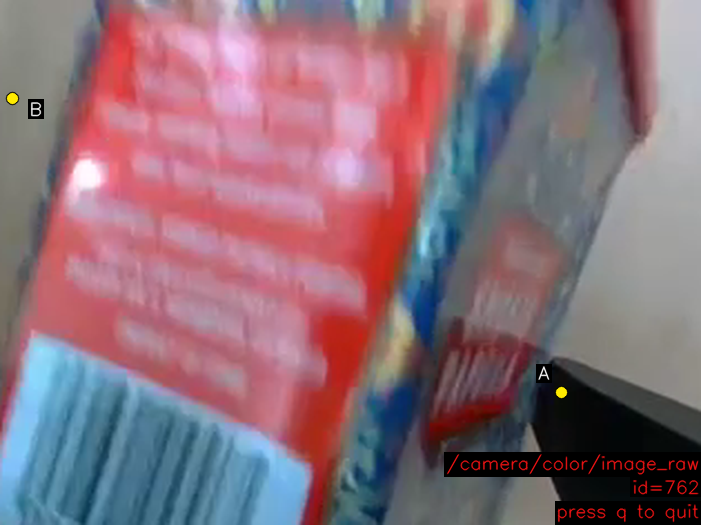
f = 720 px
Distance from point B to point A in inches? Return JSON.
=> {"value_in": 3.8}
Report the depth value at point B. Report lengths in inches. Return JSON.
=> {"value_in": 4.4}
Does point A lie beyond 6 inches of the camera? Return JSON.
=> {"value": false}
